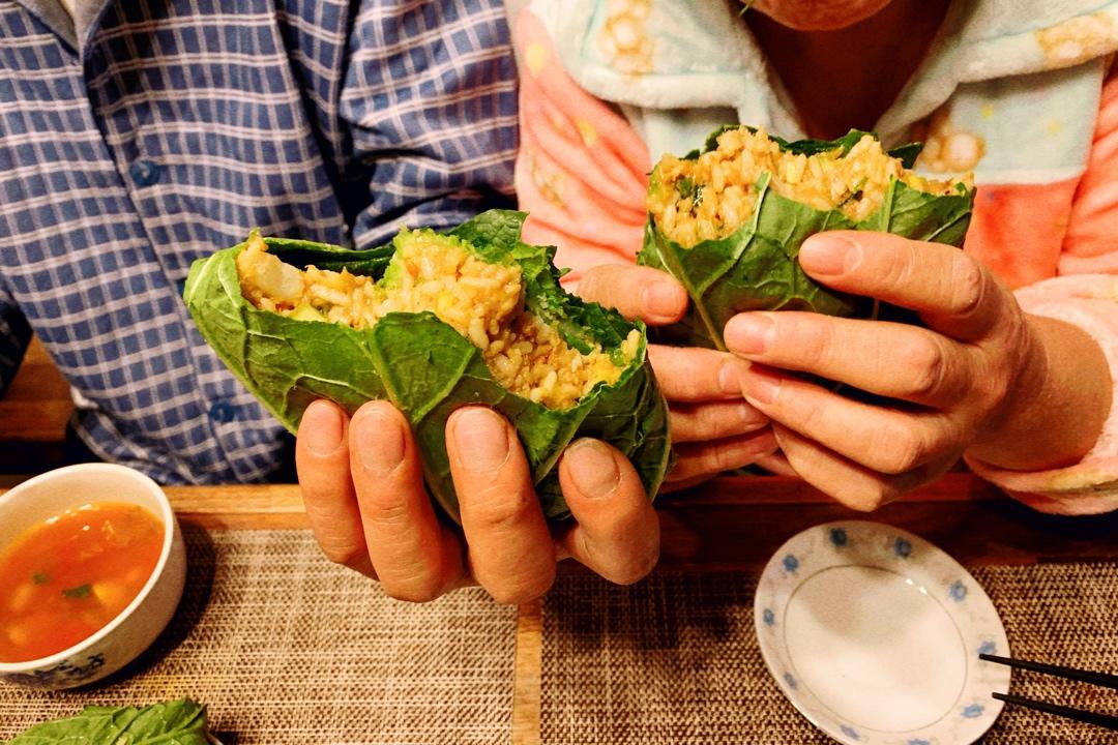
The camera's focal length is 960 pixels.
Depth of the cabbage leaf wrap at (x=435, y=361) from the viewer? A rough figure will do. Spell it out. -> Twenty-three centimetres.
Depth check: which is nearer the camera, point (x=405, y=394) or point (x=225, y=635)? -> Point (x=405, y=394).
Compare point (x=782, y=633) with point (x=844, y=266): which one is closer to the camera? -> Point (x=844, y=266).
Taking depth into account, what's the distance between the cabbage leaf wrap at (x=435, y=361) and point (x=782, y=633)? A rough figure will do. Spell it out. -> Seventeen centimetres.
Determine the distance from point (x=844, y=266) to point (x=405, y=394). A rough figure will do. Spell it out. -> Twelve centimetres.
